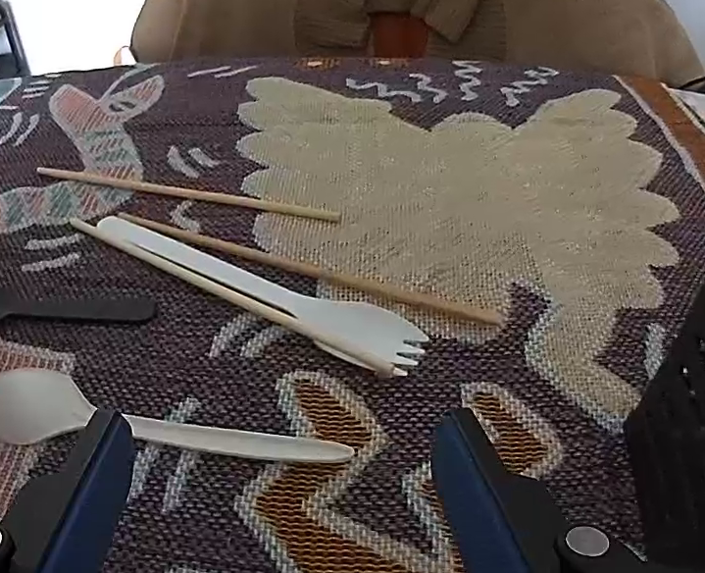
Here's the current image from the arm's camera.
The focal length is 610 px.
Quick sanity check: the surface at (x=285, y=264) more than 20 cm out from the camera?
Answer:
Yes
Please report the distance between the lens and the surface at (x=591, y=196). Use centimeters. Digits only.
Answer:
30
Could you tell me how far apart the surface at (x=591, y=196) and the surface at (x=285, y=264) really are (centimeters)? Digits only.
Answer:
17
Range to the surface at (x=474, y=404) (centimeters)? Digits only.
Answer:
22
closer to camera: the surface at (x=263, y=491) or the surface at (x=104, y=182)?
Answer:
surface at (x=263, y=491)
